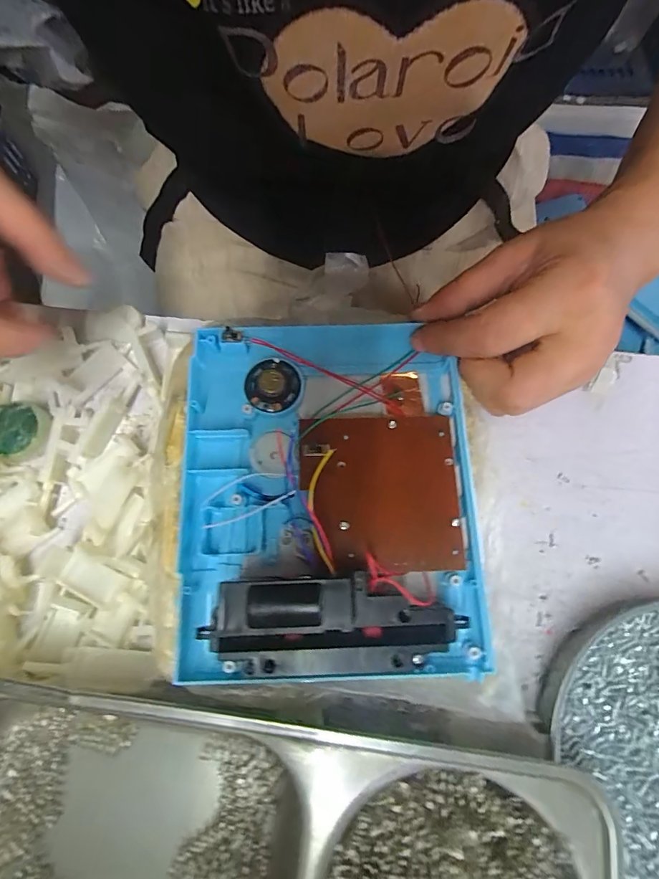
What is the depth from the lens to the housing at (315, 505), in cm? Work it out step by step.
Opposite edges: (333, 327), (333, 680)
Real span across the view ≈ 16.3 cm
Span in the image = 680 - 327 = 353 px
Focal length ≈ 420 px
Depth = focal length · real span / span in the image = 420 · 16.3 / 353 = 19.4 cm
